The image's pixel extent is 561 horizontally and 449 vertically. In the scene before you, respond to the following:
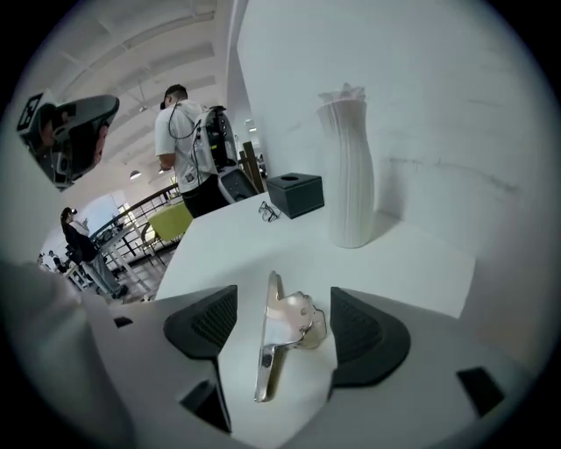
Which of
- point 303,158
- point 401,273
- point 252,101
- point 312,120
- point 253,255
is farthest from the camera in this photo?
point 252,101

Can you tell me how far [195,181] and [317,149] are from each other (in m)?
0.816

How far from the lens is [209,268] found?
0.271 m

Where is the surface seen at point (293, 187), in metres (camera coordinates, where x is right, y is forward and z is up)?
(0.031, 0.358, 0.099)

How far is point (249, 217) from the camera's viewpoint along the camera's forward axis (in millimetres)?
464

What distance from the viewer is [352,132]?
14.7cm

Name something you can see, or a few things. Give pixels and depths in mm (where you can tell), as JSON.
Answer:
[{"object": "white ribbed vase", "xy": [351, 171], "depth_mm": 173}, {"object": "silver metal clip", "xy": [286, 331]}]

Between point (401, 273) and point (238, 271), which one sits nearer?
point (401, 273)

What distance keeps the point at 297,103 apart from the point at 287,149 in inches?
10.61

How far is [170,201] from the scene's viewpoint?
157.9 cm

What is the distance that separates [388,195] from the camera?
27.3cm

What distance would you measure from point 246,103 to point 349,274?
346.9cm

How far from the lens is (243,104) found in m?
2.262

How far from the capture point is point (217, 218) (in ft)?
1.754

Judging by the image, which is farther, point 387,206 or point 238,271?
point 387,206

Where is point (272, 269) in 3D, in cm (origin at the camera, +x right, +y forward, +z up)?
(-1.8, 23.3, -8.5)

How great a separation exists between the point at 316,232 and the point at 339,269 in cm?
11.6

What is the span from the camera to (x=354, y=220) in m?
0.204
